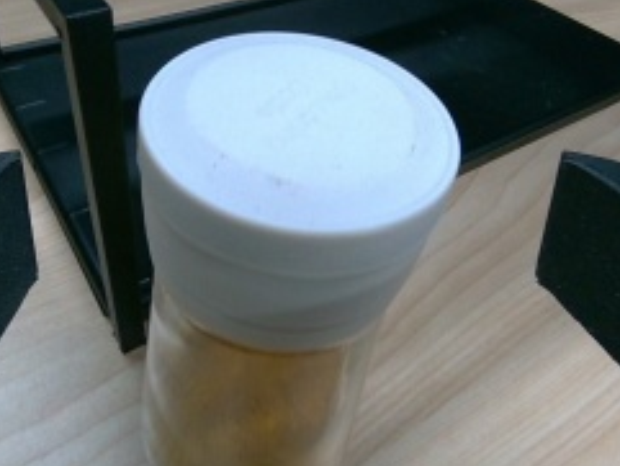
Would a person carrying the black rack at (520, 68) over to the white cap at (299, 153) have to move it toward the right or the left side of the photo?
Left.

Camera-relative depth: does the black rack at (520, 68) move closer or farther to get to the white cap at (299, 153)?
Closer.

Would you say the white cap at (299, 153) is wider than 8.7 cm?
Nope.

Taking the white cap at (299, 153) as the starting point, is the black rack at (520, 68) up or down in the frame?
Up.

